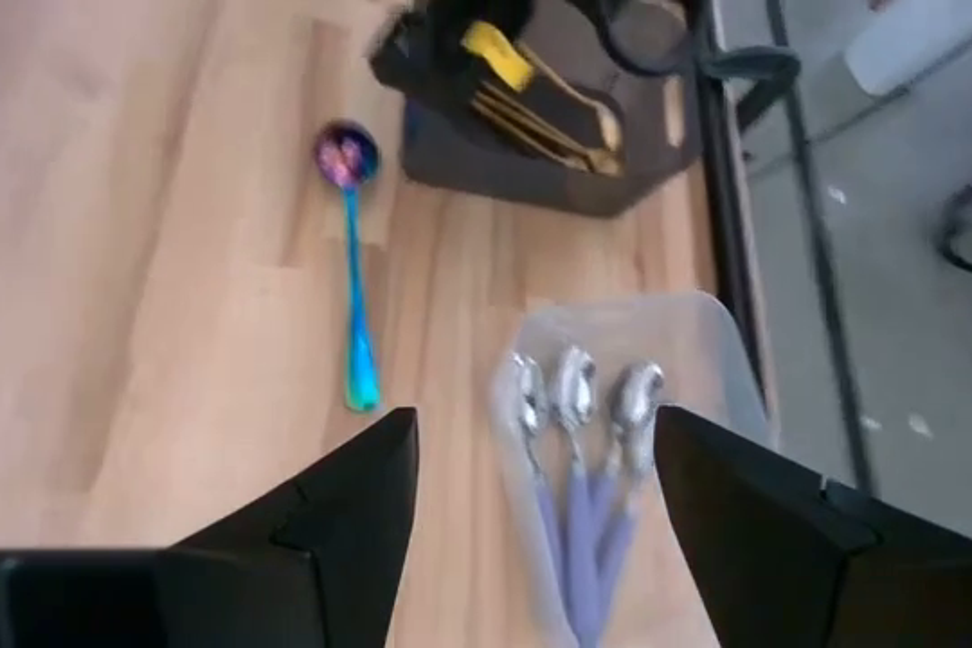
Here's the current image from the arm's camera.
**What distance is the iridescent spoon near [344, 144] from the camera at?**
396 mm

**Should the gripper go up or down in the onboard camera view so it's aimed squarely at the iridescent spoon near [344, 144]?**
up

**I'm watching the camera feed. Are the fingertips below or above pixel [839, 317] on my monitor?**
below

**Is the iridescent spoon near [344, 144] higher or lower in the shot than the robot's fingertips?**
higher

